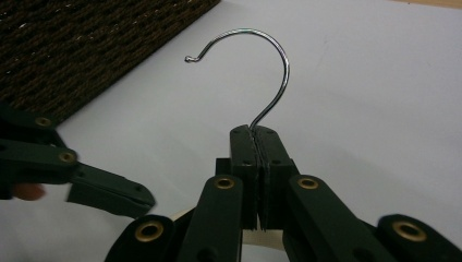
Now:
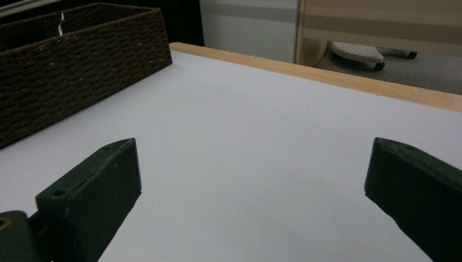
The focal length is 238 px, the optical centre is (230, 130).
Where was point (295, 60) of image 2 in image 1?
out of view
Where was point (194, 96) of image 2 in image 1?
[276, 65]
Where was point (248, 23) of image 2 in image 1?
out of view
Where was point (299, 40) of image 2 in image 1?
out of view
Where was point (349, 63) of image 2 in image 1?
out of view
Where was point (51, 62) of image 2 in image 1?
[21, 23]
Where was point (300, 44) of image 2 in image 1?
out of view
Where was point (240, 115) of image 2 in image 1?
[385, 108]
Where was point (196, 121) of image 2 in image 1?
[299, 124]
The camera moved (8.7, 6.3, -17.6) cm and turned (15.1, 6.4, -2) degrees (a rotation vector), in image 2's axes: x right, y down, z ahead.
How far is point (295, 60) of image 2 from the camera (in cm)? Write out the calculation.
In image 1: out of view, so can't triangulate
Depth by eye ≈ 154.7 cm
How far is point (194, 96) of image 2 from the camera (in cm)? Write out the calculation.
In image 1: (276, 65)
Lens distortion: small
Corrected for the turn = (276, 65) rotated by (-15.1, -6.4, 2) degrees = (249, 131)
Disparity in x = 249 - 194 = 55 px
Pixels from centre = 249 - 230 = 19 px
Depth = (focal length · move right - pixels from centre · move ahead) / disparity = (238 · 8.7 - 19 · (-17.6)) / 55 = (2070.6 - (-334.4)) / 55 = 2405 / 55 = 43.7 cm
